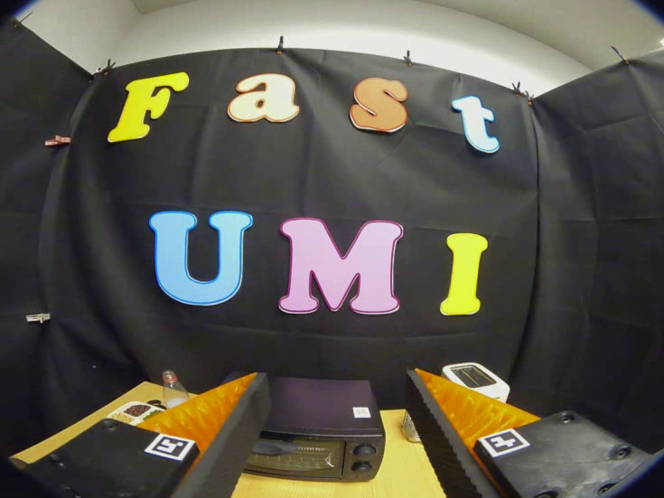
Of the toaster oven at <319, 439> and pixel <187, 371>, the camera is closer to the toaster oven at <319, 439>.
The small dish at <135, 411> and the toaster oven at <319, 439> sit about 56.8 cm from each other.
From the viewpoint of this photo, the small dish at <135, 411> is 54.0 cm away.
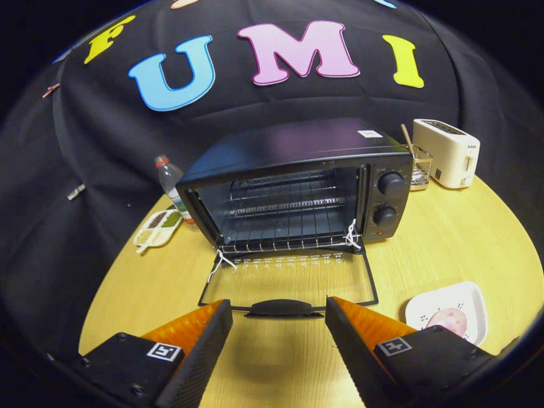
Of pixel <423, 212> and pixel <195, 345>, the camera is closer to pixel <195, 345>.
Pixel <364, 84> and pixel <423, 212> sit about 53.5 cm from each other.
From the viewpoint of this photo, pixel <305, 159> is 23.9 cm away.
